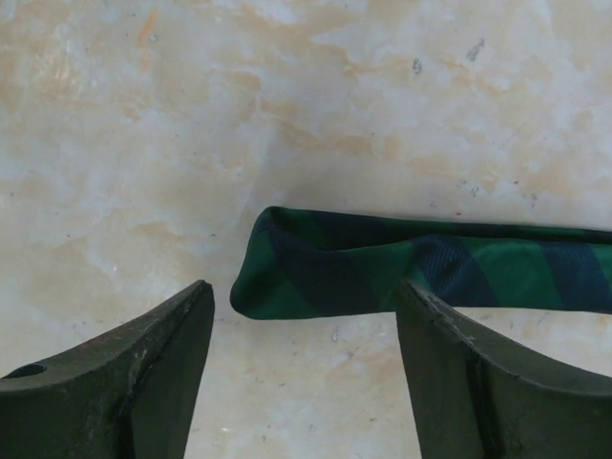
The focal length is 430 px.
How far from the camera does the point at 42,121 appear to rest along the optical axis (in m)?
0.163

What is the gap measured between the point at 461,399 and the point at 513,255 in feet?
0.341

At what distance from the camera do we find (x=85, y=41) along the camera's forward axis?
16.0cm

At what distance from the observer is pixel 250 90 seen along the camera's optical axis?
0.168 metres

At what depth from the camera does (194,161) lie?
17.1 centimetres

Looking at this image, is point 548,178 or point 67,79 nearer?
point 67,79

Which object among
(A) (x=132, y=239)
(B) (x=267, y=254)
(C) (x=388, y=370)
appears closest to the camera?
(B) (x=267, y=254)

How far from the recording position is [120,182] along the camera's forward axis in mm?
170

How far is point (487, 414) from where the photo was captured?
73 millimetres

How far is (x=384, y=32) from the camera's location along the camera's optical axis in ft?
0.553

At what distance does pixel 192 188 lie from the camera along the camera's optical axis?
173 millimetres

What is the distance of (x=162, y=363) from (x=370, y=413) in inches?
5.19

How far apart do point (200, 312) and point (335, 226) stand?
6.8 cm

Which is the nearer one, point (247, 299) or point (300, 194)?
point (247, 299)

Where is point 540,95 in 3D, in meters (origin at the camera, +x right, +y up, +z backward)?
(0.100, 0.057, -0.179)

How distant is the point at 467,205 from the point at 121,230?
0.145 metres

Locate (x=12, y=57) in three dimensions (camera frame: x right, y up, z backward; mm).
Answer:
(-108, 63, -158)

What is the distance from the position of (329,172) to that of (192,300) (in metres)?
0.081

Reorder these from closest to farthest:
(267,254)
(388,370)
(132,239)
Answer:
(267,254) < (132,239) < (388,370)

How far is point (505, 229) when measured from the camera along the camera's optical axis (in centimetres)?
18.7

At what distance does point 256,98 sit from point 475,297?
122mm

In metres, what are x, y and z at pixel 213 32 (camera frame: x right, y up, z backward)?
(-0.035, 0.075, -0.163)

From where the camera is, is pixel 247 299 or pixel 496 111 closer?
pixel 247 299
